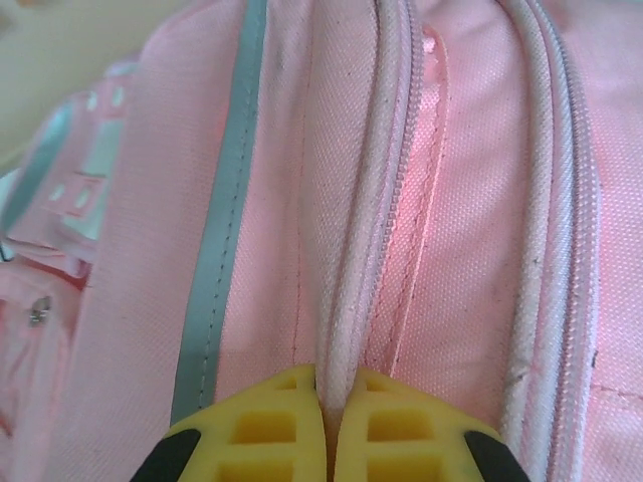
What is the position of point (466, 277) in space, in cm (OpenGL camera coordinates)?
(3.3, -0.8, -9.0)

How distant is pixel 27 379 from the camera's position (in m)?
0.238

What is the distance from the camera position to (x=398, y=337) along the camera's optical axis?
3.46 inches

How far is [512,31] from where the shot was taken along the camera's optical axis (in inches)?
4.30

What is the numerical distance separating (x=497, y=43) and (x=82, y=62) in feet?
1.411

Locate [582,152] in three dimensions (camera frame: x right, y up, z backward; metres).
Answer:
(0.061, 0.021, -0.092)

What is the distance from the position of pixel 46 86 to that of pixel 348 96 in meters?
0.442

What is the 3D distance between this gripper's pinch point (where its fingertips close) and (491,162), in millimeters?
68

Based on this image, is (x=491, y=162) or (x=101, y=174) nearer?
(x=491, y=162)

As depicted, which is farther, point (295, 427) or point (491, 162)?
point (491, 162)

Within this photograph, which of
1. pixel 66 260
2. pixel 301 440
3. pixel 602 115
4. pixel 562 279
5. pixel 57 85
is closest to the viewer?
pixel 301 440

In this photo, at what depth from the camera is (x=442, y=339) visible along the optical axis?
0.285ft

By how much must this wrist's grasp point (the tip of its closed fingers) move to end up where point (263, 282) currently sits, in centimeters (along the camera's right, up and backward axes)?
(-1.6, 2.4, -1.0)

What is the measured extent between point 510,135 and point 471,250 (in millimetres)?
32

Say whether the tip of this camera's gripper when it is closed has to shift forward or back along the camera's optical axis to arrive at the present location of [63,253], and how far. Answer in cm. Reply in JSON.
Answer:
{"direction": "forward", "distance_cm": 15.5}

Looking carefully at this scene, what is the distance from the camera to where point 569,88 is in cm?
9.9

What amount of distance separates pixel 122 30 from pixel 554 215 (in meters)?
0.449

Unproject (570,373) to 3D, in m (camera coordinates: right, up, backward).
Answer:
(0.050, -0.026, -0.078)

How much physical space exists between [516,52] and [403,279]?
71 mm

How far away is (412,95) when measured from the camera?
8.5 cm

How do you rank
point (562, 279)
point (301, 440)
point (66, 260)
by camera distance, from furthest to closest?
1. point (66, 260)
2. point (562, 279)
3. point (301, 440)

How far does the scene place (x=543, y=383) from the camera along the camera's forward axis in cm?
7.8

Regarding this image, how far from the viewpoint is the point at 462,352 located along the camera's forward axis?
3.36 inches

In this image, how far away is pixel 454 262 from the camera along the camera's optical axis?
3.59 inches

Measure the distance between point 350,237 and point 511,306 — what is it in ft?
0.130

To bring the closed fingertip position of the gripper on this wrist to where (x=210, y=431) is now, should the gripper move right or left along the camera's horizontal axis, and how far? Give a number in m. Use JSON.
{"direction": "left", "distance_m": 0.019}

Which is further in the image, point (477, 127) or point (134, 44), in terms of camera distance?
point (134, 44)
